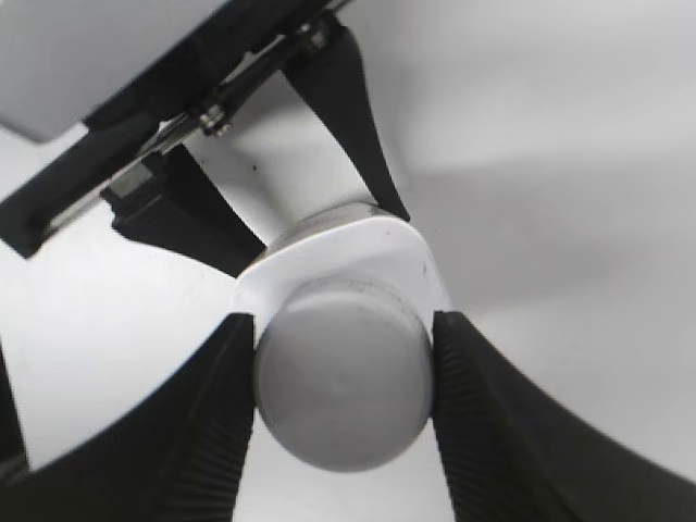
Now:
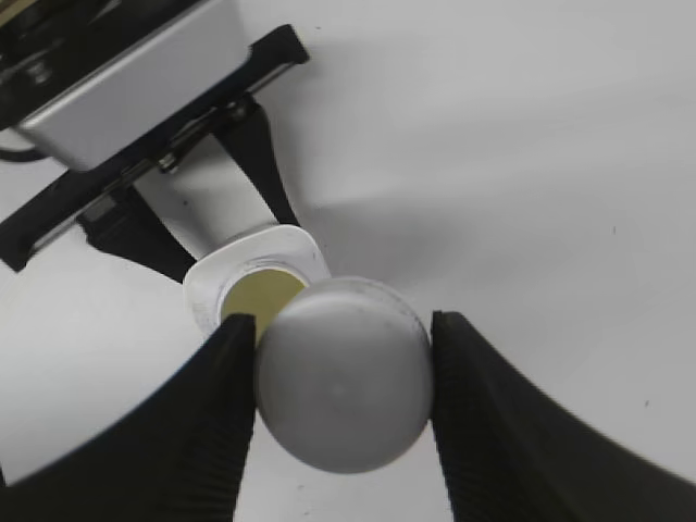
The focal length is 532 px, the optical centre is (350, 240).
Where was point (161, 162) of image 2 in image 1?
[204, 119]
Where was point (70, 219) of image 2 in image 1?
[93, 193]
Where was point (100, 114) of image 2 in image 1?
[48, 28]
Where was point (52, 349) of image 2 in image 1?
[99, 344]
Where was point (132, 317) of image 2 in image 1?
[190, 309]
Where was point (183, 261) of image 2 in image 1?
[241, 253]
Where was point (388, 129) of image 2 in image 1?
[534, 61]
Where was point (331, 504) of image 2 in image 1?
out of view
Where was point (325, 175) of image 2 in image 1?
[439, 129]
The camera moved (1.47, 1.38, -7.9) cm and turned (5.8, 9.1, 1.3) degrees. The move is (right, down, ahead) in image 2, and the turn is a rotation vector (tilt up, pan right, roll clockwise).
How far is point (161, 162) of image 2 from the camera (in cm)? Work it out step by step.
Same point in image 1: (204, 119)
Lens distortion: small
Without the rotation = (204, 119) rotated by (-5.8, -9.1, -1.3) degrees = (109, 174)
Parallax in x = 109 - 161 = -52 px
Pixels from centre = 109 - 350 = -241 px
Depth = (focal length * move right - pixels from centre * move ahead) / parallax = (532 * 1.47 - (-241) * (-7.9)) / (-52) = (782.04 - 1903.9) / (-52) = -1121.86 / (-52) = 21.6 cm
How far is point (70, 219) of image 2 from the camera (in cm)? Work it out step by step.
Same point in image 1: (93, 193)
Lens distortion: small
Without the rotation = (93, 193) rotated by (-5.8, -9.1, -1.3) degrees = (-20, 253)
Parallax in x = -20 - 70 = -90 px
Pixels from centre = -20 - 350 = -370 px
Depth = (focal length * move right - pixels from centre * move ahead) / parallax = (532 * 1.47 - (-370) * (-7.9)) / (-90) = (782.04 - 2923) / (-90) = -2140.96 / (-90) = 23.8 cm
